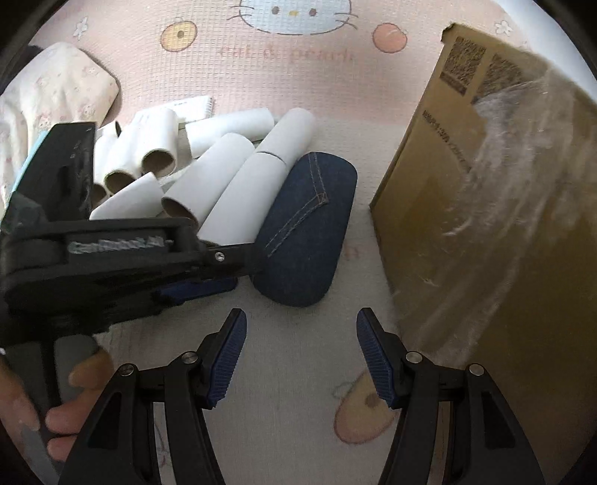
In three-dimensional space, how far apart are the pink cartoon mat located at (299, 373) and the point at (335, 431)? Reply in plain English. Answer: Roughly 56 millimeters in a straight line.
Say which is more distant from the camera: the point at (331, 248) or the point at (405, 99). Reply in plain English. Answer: I think the point at (405, 99).
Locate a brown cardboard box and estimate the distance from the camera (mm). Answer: (466, 224), 102 millimeters
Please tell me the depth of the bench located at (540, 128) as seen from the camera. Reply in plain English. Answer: I can't see the bench here.
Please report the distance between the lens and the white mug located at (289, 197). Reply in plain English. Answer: I don't see a white mug.
